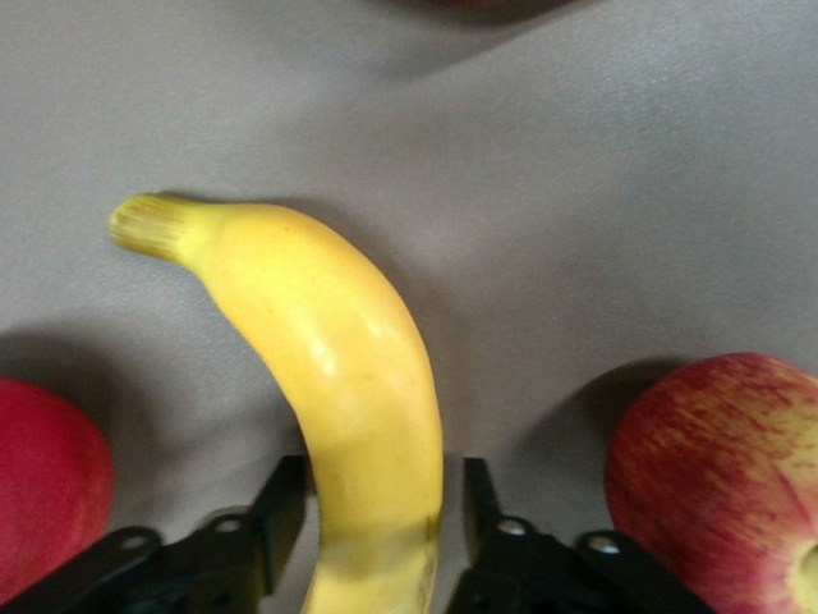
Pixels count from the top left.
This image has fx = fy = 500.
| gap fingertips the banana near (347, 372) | 0.07 m |
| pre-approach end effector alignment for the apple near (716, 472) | right: 0.08 m, up: 0.03 m |
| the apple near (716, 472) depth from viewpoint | 0.11 m |
